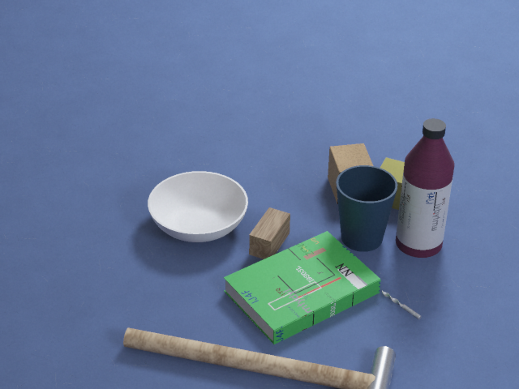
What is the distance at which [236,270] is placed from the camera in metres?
1.534

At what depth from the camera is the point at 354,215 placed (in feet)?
4.983

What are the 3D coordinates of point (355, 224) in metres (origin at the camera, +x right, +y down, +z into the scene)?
(0.134, 0.042, 1.532)

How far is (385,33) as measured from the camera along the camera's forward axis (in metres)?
2.046

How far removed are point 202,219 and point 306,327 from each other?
26.2 cm

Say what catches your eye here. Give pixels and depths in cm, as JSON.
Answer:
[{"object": "bottle", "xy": [425, 193], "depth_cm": 148.7}, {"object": "book", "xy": [301, 286], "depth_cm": 147.3}]

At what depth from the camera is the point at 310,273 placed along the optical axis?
58.78 inches

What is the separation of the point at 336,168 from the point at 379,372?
0.377 m

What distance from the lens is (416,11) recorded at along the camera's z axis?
6.929 ft

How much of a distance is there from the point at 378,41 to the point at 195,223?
0.612m

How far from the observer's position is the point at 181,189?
163.7cm

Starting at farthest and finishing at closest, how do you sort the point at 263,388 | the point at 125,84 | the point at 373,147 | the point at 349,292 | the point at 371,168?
the point at 125,84 → the point at 373,147 → the point at 371,168 → the point at 349,292 → the point at 263,388

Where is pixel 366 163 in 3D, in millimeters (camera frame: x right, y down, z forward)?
(158, -46, 1631)

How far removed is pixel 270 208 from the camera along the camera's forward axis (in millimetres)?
1583

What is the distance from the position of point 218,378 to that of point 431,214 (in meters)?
0.374

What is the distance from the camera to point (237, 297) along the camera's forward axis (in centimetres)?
147.6

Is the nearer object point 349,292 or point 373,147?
point 349,292

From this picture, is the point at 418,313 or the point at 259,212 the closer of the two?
the point at 418,313
